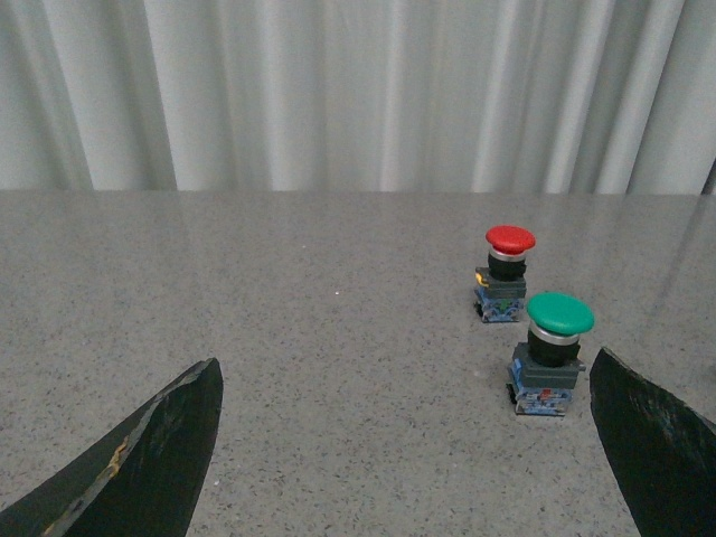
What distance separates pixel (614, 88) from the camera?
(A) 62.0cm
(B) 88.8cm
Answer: (A)
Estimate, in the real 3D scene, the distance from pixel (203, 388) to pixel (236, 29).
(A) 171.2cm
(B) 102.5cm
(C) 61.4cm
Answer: (C)
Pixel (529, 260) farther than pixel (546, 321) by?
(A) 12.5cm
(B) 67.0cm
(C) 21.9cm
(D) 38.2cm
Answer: (C)
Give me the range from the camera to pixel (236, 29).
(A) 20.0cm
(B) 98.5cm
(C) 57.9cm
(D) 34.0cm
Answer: (C)
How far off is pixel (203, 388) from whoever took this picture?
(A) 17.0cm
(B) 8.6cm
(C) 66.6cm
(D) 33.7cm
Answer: (B)
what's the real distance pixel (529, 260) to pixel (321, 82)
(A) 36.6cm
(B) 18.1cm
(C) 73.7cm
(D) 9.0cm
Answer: (A)
